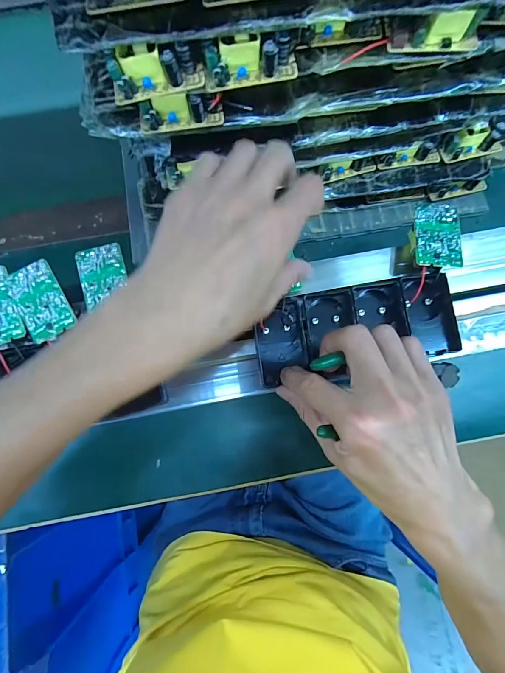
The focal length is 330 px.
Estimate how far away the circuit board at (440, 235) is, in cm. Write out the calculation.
Edges: (437, 203), (437, 268)
Actual size: about 5.5 cm
Size in pixels = 268 - 203 = 65 px
Distance from the camera = focal length * actual size / size in pixels = 330 * 5.5 / 65 = 27.9 cm
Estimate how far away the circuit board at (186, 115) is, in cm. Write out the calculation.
Edges: (139, 117), (222, 106)
Actual size: about 6.3 cm
Size in pixels = sqrt((222 - 139)^2 + (117 - 106)^2) = 84 px
Distance from the camera = focal length * actual size / size in pixels = 330 * 6.3 / 84 = 24.8 cm
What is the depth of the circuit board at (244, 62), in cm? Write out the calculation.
Edges: (205, 67), (294, 53)
Actual size: about 6.0 cm
Size in pixels = sqrt((294 - 205)^2 + (67 - 53)^2) = 90 px
Distance from the camera = focal length * actual size / size in pixels = 330 * 6.0 / 90 = 22.0 cm
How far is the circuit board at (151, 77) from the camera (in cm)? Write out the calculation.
Edges: (110, 77), (199, 58)
Actual size: about 6.1 cm
Size in pixels = sqrt((199 - 110)^2 + (77 - 58)^2) = 91 px
Distance from the camera = focal length * actual size / size in pixels = 330 * 6.1 / 91 = 22.1 cm
